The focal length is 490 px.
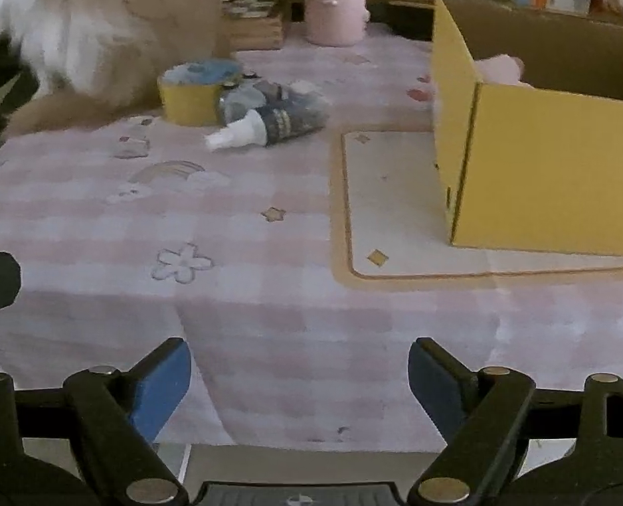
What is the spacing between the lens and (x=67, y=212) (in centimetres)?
36.3

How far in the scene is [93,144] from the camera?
446 mm

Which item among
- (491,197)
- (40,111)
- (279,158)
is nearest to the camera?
(491,197)

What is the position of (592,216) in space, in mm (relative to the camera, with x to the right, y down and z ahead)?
(185, -22, 288)

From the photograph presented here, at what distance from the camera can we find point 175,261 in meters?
0.319

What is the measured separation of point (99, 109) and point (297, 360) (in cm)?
34.8

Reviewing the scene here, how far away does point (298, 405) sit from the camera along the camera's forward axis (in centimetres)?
35.6

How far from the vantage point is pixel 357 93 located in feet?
1.668

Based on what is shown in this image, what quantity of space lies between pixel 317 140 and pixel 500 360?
0.800 feet

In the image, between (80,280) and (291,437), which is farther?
(291,437)

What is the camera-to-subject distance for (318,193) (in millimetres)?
373

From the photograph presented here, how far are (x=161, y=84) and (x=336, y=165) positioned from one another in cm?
19.8

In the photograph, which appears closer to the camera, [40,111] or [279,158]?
[279,158]

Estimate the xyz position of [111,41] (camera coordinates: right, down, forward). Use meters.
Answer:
(-0.200, -0.211, 0.436)

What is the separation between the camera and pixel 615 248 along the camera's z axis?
30.3 cm

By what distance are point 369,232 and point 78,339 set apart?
222mm

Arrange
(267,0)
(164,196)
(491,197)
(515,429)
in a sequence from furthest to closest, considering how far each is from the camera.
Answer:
(267,0), (164,196), (491,197), (515,429)

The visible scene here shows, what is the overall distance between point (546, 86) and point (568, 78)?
25 mm

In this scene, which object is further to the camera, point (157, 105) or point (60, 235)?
point (157, 105)

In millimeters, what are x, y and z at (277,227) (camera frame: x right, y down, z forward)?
(-24, -18, 344)

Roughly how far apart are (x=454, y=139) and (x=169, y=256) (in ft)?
0.674

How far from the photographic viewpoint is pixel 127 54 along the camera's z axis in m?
0.451

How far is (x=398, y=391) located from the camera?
33.5cm
